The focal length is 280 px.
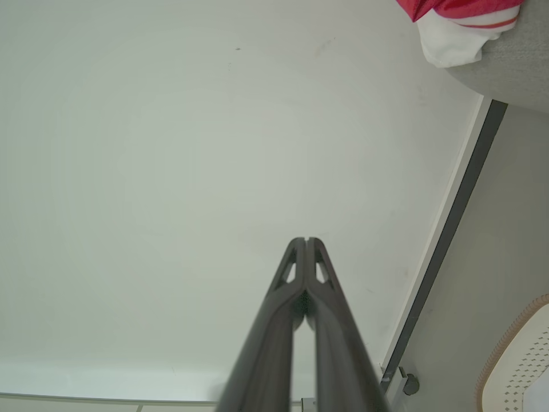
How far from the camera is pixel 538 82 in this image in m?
0.200

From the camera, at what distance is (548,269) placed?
440 millimetres

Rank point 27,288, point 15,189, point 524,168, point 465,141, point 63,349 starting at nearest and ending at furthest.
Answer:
point 524,168
point 465,141
point 15,189
point 27,288
point 63,349

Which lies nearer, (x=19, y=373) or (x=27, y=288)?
(x=27, y=288)

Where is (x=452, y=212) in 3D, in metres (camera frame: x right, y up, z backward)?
(0.460, -0.013, -0.678)

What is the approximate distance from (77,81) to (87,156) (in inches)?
6.06

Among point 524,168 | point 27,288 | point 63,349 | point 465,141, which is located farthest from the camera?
point 63,349

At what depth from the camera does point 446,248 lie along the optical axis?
74.2 cm

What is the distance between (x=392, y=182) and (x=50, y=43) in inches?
29.45

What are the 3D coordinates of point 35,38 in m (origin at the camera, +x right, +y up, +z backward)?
(-0.440, 0.309, -0.570)

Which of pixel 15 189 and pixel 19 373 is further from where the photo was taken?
pixel 19 373

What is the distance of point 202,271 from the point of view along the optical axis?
814 millimetres

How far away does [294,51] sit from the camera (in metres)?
0.557

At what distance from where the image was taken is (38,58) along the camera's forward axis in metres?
0.585

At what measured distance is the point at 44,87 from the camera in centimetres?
60.9

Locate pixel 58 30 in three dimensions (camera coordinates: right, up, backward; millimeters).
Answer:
(-392, 320, -562)

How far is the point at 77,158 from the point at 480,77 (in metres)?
0.762

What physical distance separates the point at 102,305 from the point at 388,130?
0.940 metres

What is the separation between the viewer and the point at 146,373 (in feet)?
3.431

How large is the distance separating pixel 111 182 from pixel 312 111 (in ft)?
1.601

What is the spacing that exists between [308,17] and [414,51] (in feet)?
0.707

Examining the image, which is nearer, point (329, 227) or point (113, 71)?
point (113, 71)

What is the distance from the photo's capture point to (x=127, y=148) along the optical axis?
0.661m
